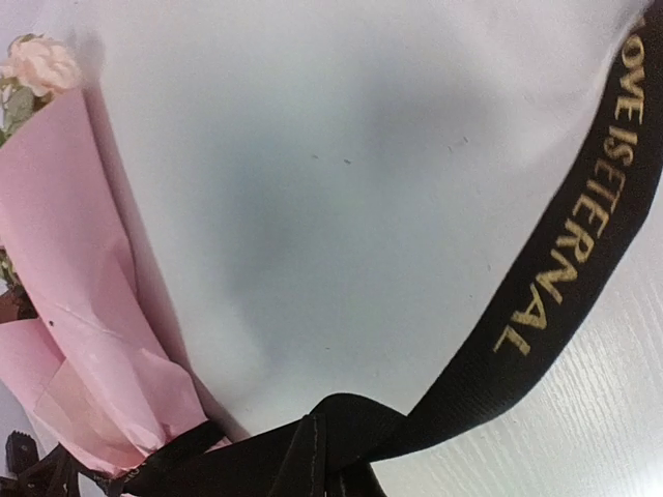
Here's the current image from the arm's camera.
Check whether the surface at 569,146 lies at a greater depth than the surface at 159,183.
=> no
how far is it the surface at 438,193 to the surface at 233,215
[cm]
=> 8.8 cm
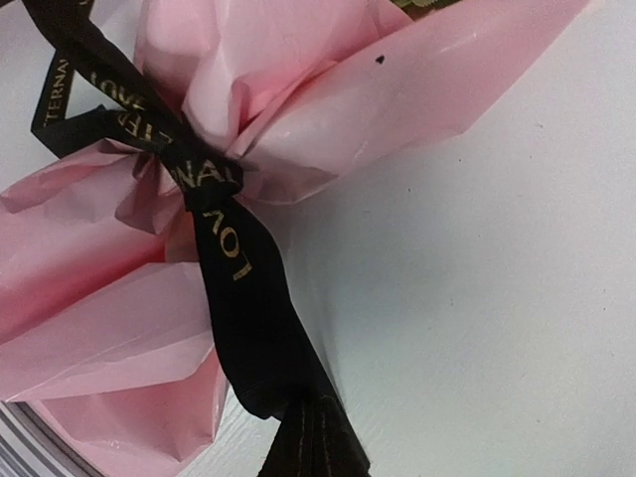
Check whether the surface at 58,352 lies at a greater depth than the surface at 119,42.
=> no
how far is it the surface at 119,42 to the surface at 191,23
[cm]
=> 13.7 cm
